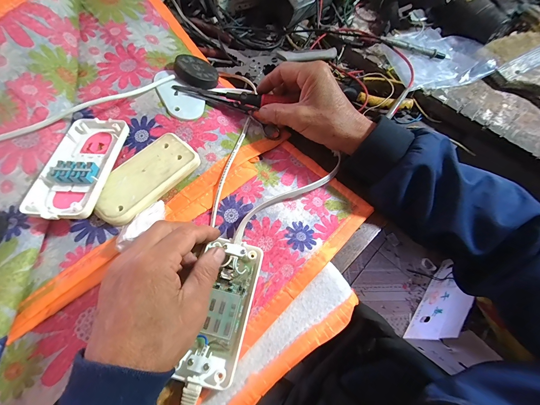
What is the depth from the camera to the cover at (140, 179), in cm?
26.5
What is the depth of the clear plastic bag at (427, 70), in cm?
39.5
